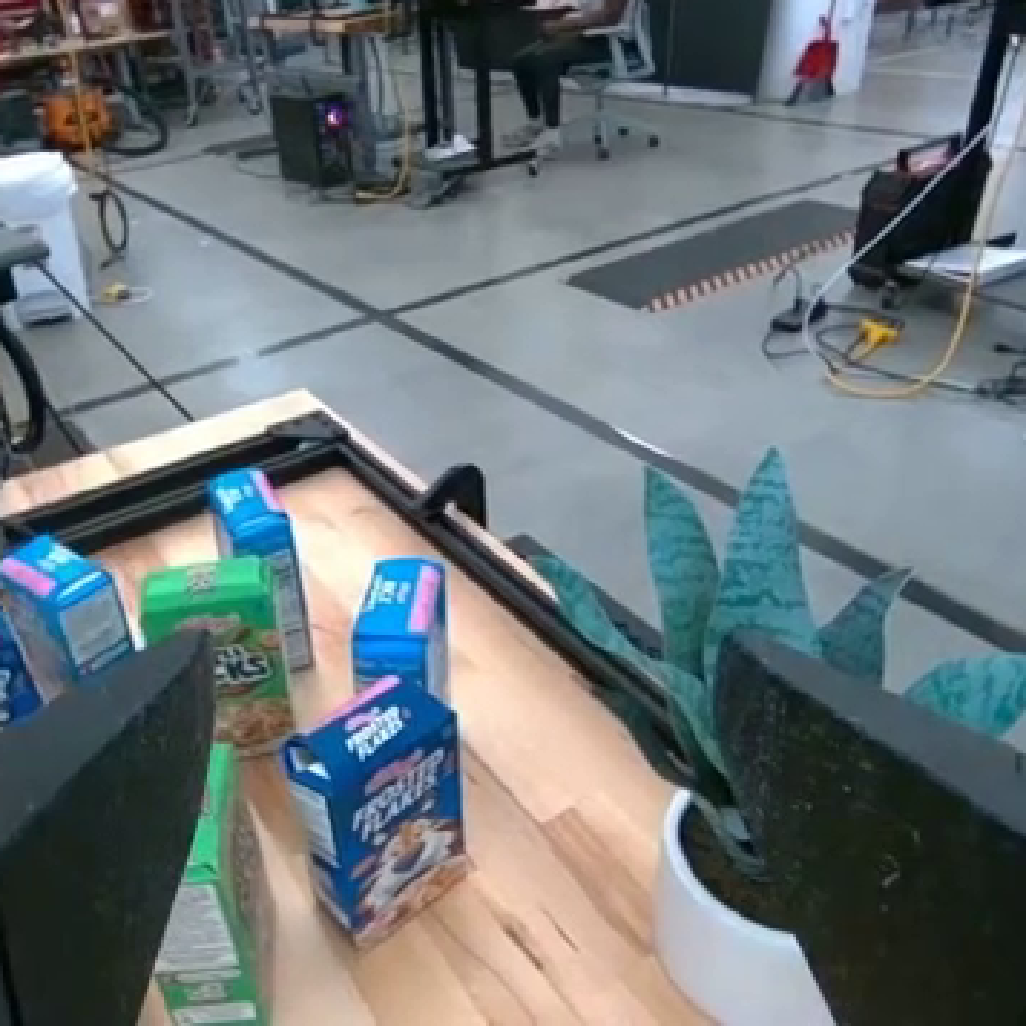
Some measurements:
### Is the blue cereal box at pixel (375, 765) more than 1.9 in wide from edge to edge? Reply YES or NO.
YES

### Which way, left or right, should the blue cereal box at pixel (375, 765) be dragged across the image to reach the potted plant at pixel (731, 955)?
right

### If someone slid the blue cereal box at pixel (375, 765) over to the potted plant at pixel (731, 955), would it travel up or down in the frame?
down

